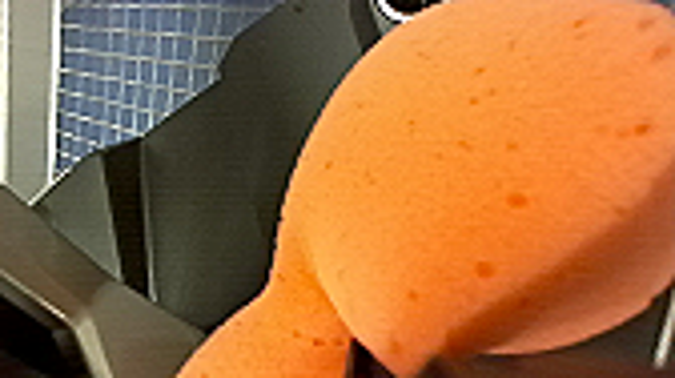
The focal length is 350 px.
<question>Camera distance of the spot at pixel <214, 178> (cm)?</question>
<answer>That's 34.1 cm.</answer>
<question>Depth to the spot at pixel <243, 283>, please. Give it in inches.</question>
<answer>I'd say 12.5 in.</answer>
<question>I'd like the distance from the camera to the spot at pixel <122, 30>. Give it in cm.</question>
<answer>I'd say 74.5 cm.</answer>
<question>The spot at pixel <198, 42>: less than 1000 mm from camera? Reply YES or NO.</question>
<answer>YES</answer>
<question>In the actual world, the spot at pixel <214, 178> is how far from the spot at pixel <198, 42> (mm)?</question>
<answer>Just about 435 mm.</answer>
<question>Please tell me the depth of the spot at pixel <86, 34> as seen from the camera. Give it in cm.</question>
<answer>Looks like 80.0 cm.</answer>
